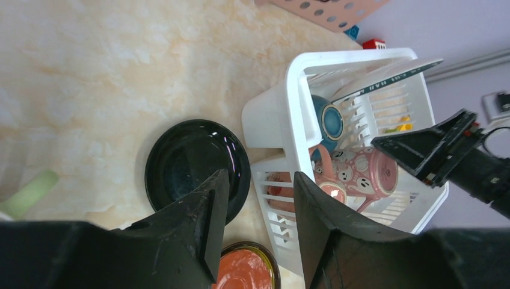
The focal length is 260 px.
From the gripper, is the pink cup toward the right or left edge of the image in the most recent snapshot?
right
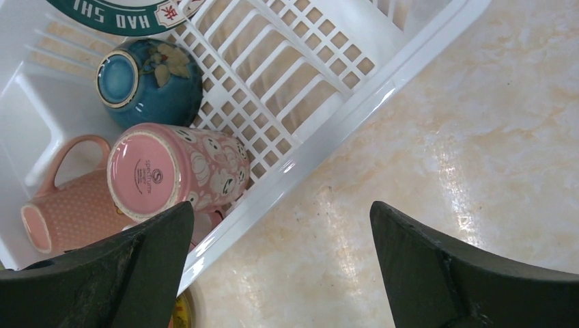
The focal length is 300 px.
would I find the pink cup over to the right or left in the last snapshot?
left
